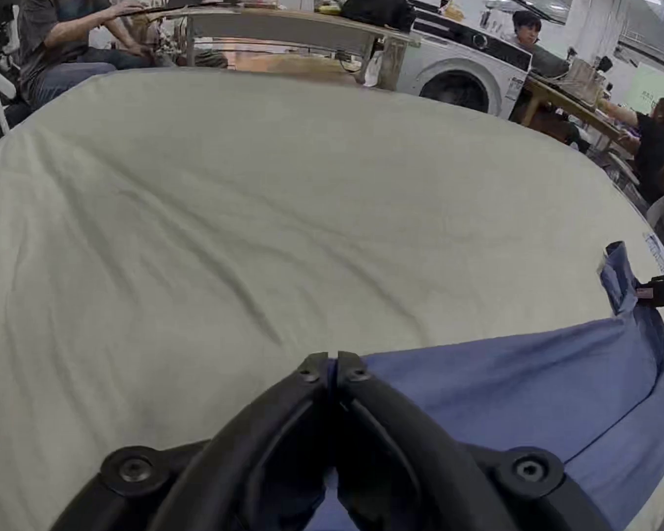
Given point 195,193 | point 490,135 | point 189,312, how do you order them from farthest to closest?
point 490,135, point 195,193, point 189,312

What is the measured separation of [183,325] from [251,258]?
8.6 centimetres

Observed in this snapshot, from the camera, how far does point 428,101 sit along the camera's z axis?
0.712 meters

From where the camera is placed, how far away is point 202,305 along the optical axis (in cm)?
21.2

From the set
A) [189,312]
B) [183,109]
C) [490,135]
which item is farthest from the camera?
[490,135]

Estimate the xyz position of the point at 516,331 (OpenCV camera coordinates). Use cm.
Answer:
(18.9, 7.3, 24.5)

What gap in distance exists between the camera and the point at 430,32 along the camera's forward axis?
792 millimetres

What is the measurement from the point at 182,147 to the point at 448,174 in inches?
16.27

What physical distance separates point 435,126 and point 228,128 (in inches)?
17.73

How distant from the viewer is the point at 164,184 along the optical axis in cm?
28.7

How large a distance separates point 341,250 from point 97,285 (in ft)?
0.777

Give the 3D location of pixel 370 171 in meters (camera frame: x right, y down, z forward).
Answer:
(0.054, -0.130, 0.372)

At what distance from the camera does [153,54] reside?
913 millimetres

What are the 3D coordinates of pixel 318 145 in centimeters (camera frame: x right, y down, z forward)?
(-2.0, -18.1, 39.6)

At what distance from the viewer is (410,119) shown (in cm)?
55.5

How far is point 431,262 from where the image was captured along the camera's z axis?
0.930 feet

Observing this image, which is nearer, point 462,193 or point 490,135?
point 462,193

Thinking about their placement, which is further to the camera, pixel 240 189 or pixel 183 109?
pixel 183 109

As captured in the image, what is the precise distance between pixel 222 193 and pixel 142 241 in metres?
0.106

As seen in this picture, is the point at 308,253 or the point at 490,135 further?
the point at 490,135

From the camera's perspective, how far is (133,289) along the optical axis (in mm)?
204

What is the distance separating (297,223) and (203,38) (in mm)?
1168

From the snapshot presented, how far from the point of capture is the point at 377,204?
327 millimetres
